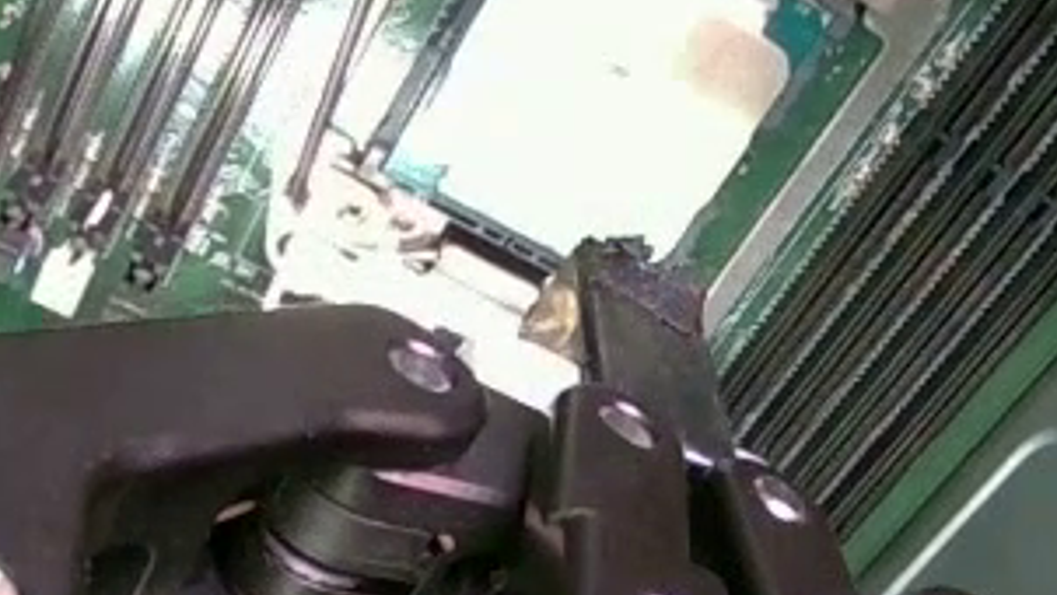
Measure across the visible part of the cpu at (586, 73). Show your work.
Physical span ~ 4.4 cm
Opposite edges: (475, 11), (737, 159)
Apparent span = sqrt((737 - 475)**2 + (159 - 11)**2) = 301 px
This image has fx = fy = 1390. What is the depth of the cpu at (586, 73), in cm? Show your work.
Distance from the camera = focal length * physical span / apparent span = 1390 * 4.4 / 301 = 20.3 cm
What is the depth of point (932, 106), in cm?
20.7
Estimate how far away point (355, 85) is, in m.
0.204
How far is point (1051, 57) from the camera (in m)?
0.202
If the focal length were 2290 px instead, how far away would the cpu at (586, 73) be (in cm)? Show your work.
Distance from the camera = focal length * physical span / apparent span = 2290 * 4.4 / 301 = 33.5 cm
